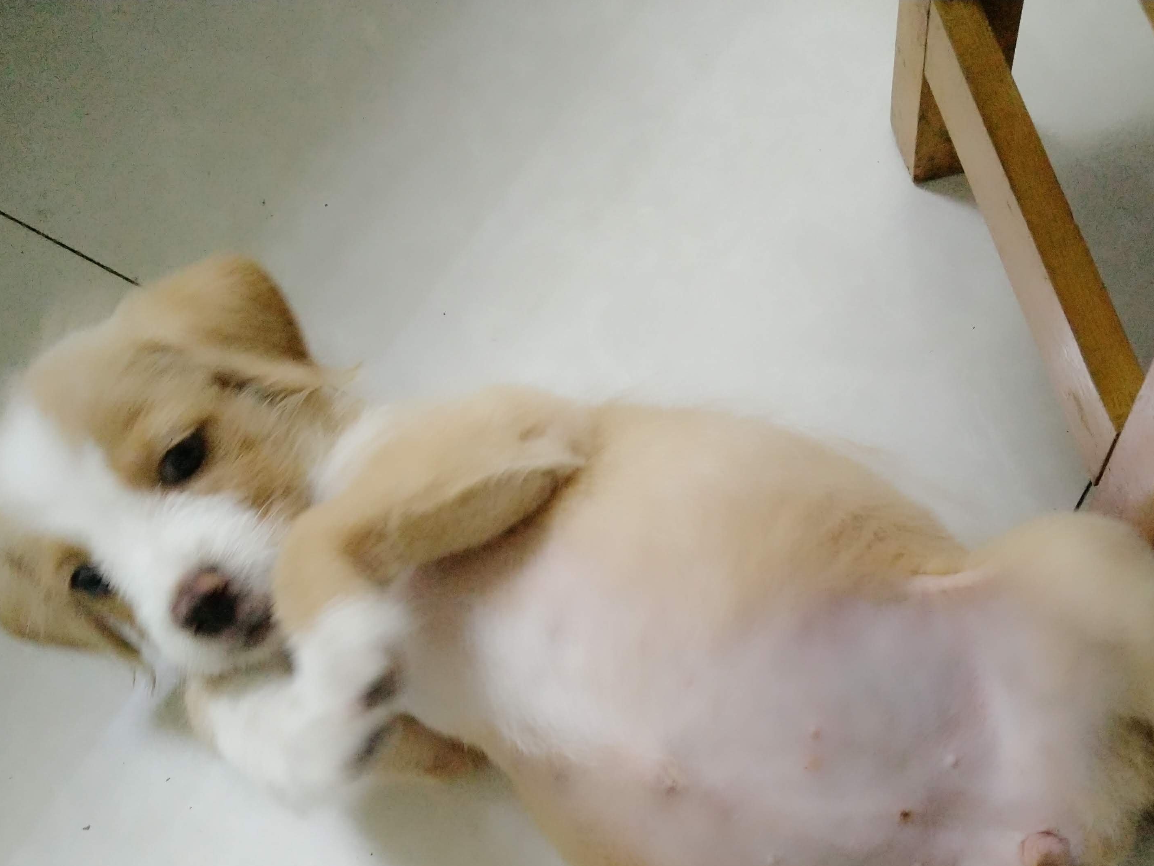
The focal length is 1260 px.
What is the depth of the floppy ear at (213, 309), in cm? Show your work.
Edges: (114, 316), (310, 355)
Physical size ≈ 7.9 cm
Apparent size = sqrt((310 - 114)^2 + (355 - 316)^2) = 200 px
Distance = focal length * physical size / apparent size = 1260 * 7.9 / 200 = 49.8 cm
